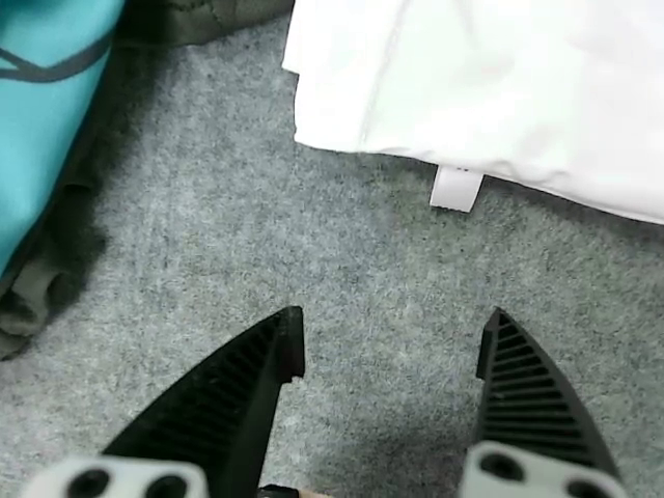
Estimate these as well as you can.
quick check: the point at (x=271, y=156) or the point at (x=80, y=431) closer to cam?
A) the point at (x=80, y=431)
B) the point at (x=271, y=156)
B
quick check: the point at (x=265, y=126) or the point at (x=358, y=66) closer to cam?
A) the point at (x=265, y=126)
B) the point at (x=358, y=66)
B
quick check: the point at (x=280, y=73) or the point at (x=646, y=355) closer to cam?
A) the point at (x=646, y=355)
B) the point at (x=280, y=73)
B
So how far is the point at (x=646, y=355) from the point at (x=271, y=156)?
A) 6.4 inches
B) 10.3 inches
A
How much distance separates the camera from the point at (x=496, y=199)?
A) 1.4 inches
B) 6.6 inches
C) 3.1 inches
B
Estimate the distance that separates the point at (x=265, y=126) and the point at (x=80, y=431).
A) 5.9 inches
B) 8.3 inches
A
